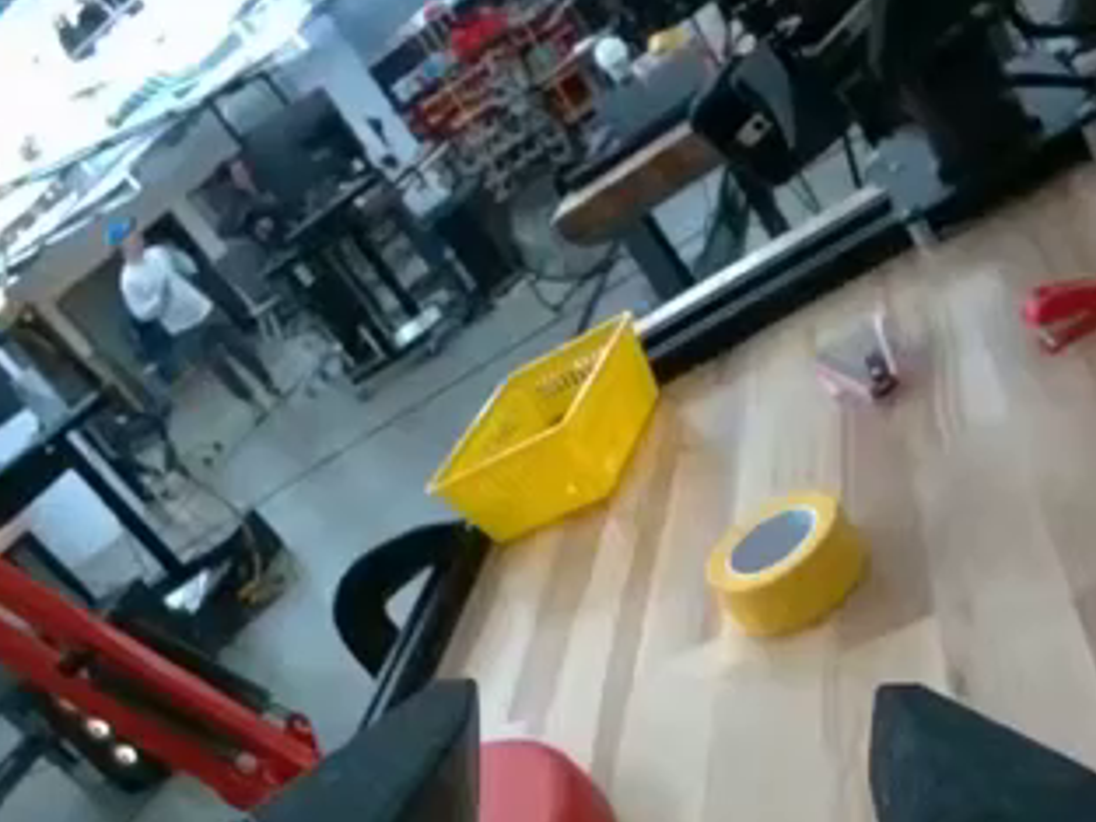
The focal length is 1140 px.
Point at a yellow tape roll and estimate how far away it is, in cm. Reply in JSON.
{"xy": [789, 554], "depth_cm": 44.2}
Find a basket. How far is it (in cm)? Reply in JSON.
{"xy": [533, 466], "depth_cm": 67.0}
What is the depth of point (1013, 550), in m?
0.398
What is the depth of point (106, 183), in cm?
477.7
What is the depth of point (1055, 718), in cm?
32.4
